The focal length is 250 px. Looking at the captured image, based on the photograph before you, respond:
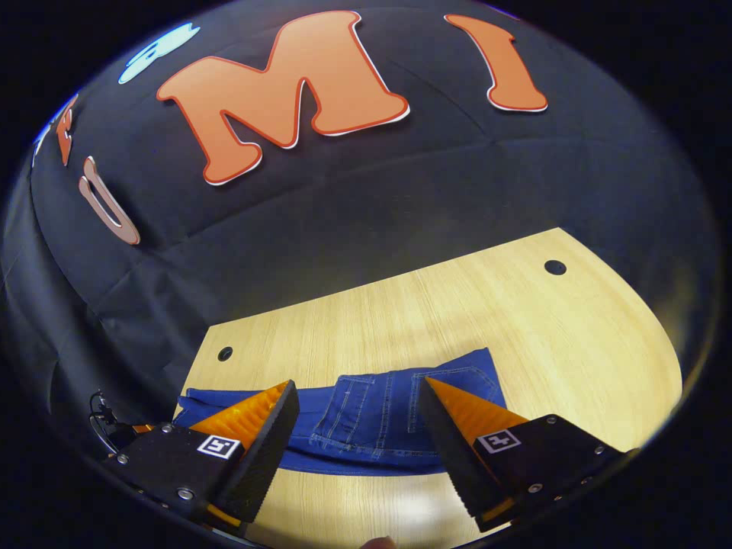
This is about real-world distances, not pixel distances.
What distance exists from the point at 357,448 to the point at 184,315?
24.82 inches

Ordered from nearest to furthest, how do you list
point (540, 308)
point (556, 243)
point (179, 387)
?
point (540, 308)
point (556, 243)
point (179, 387)

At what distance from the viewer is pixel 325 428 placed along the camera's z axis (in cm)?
26.8

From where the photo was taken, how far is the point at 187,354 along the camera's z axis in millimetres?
619

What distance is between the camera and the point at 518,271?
1.513 ft

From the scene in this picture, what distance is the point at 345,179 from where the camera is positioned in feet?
1.261

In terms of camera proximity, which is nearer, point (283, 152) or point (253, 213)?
point (283, 152)

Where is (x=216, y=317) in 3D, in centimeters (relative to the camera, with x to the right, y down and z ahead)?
(-43.2, 14.0, 60.1)

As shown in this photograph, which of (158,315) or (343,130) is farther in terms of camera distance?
(158,315)

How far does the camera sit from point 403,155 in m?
0.362

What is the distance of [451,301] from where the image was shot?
46.8 centimetres

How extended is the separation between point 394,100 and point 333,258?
14.52 inches

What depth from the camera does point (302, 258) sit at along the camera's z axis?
1.640 ft

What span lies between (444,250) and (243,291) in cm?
49.2

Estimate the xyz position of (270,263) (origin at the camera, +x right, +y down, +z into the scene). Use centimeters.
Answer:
(-20.6, -2.8, 49.8)

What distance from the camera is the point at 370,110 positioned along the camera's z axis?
0.295 meters

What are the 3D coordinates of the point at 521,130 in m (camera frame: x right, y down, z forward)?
(0.307, -0.317, 0.317)

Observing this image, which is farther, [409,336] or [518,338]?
[409,336]

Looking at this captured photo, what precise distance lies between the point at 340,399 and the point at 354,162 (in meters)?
0.423

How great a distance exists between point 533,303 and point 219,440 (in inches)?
19.54

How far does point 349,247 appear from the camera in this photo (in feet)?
1.623

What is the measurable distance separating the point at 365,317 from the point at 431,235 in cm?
24.2

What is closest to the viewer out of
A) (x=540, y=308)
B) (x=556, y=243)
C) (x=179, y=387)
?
(x=540, y=308)
